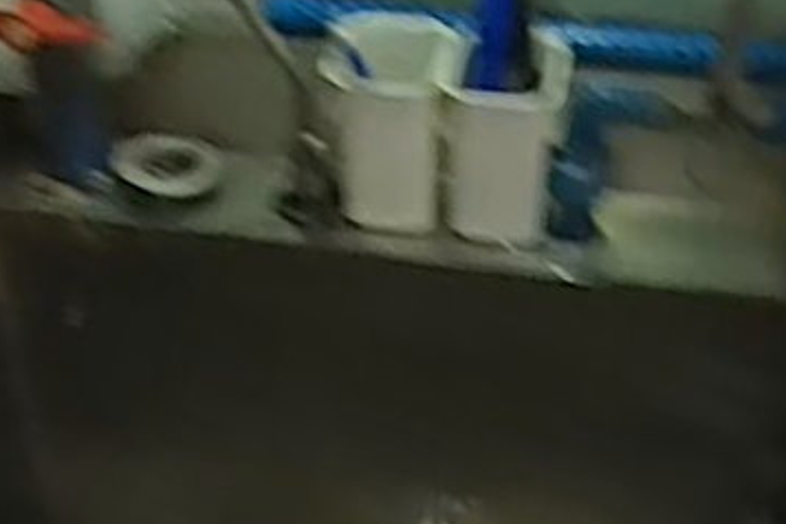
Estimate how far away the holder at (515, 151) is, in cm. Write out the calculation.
Endpoints: (538, 27), (500, 247)
True span ≈ 14.5 cm
Apparent span = sqrt((538 - 500)^2 + (247 - 27)^2) = 223 px
Focal length ≈ 1420 px
Distance from the camera = focal length * true span / apparent span = 1420 * 14.5 / 223 = 92.3 cm
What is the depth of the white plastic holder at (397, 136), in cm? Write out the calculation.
Endpoints: (396, 13), (363, 229)
True span ≈ 14.1 cm
Apparent span = sqrt((396 - 363)^2 + (229 - 13)^2) = 219 px
Distance from the camera = focal length * true span / apparent span = 1420 * 14.1 / 219 = 91.4 cm
